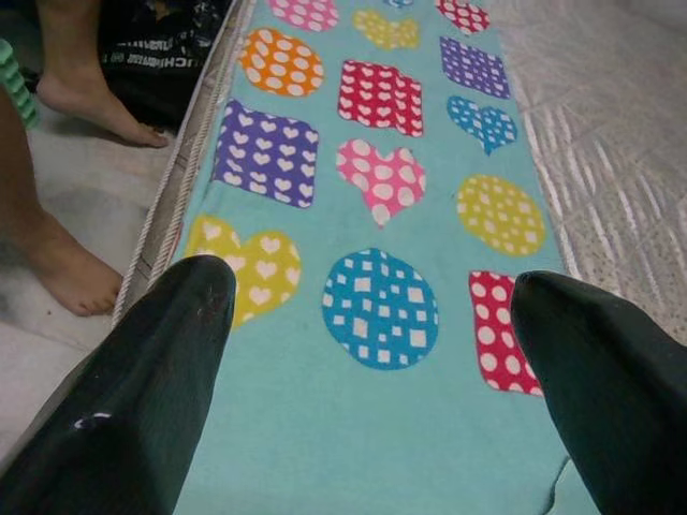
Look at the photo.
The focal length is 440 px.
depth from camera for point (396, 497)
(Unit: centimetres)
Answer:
35.3
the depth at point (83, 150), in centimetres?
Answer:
92.1
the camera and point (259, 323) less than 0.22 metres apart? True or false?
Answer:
false
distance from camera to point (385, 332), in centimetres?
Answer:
43.5
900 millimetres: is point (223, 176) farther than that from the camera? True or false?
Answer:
false
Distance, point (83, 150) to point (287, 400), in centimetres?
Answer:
82.8
